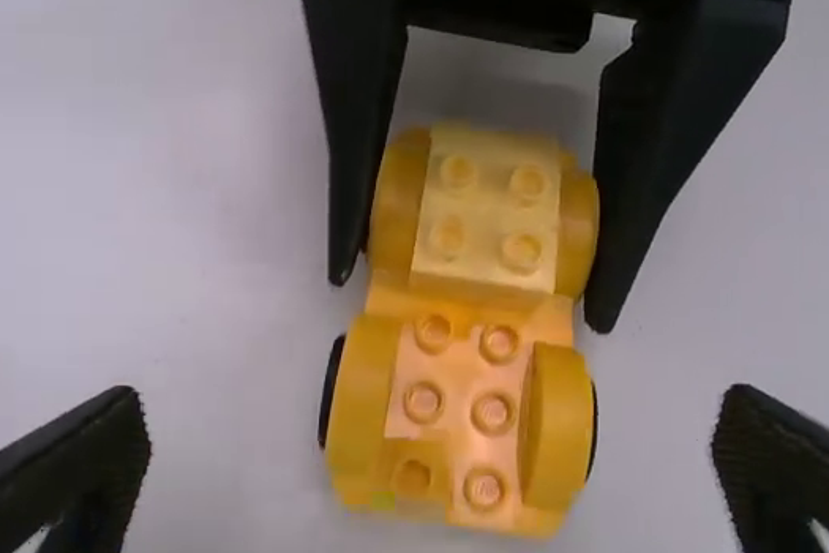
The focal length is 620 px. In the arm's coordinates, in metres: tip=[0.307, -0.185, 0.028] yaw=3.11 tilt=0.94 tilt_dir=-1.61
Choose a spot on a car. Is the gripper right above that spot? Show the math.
Car: at (468, 304)
Where the gripper would land: (434, 445)
Gap right in the image ~ 0.008 m
Gap up in the image ~ 0.030 m
Image right, in the arm's axes = (cos(yaw), sin(yaw)) = (cos(3.11), sin(3.11)) = (-1.000, 0.032)
Image up, in the arm's axes = (-sin(yaw), cos(yaw)) = (-0.032, -1.000)
Move = gap right * image right + gap up * image up = 0.008 * (-1.000, 0.032) + 0.030 * (-0.032, -1.000) = (-0.009, -0.030) m
Goal = tip + move = (0.307, -0.185) + (-0.009, -0.030) = (0.298, -0.215) m
Distance to move = sqrt((-0.009)**2 + (-0.030)**2) = 0.031 m
Lined up (within 0.02 m)? 0.031 >= 0.02, so no
